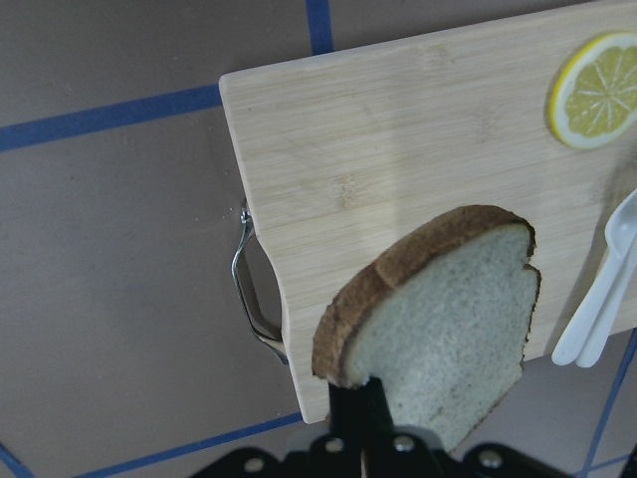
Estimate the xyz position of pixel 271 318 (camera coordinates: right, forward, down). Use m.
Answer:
(-0.030, 0.284, 0.048)

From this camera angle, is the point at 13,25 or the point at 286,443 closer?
the point at 13,25

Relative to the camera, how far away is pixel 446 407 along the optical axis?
0.611 feet

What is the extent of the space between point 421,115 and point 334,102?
43 mm

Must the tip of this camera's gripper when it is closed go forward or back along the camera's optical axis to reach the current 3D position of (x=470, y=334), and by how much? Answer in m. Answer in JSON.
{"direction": "forward", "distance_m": 0.019}

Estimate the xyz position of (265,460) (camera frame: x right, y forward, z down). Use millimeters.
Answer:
(-13, 106, 51)

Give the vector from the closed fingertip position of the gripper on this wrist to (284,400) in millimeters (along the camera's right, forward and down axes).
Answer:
(-38, 167, 57)

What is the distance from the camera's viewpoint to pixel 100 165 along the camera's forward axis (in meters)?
0.212

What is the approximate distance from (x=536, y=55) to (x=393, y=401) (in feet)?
0.559

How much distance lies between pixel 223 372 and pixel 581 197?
244mm

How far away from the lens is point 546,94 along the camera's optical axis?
0.228 metres

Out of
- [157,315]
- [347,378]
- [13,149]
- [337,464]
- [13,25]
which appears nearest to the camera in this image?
[337,464]

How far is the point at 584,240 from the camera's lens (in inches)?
11.41

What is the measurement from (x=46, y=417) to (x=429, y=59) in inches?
11.87

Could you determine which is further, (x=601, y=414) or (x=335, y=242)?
(x=601, y=414)

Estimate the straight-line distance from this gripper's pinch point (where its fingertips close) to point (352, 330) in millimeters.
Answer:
29

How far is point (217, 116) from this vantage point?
0.213 metres

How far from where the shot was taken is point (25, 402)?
27.6cm

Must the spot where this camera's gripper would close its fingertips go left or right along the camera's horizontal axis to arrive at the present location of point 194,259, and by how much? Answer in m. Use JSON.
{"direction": "left", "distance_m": 0.080}

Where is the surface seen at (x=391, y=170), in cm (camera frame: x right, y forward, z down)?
(3.5, 23.1, -3.4)

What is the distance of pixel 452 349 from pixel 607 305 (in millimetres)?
207

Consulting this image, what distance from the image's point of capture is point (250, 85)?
196 millimetres

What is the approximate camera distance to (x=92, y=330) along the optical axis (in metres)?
0.259

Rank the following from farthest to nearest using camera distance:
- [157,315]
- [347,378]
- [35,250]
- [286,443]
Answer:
[286,443] > [157,315] > [35,250] > [347,378]

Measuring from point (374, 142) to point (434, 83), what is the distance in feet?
0.124

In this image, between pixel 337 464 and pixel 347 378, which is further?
pixel 347 378

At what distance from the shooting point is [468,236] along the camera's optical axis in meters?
0.161
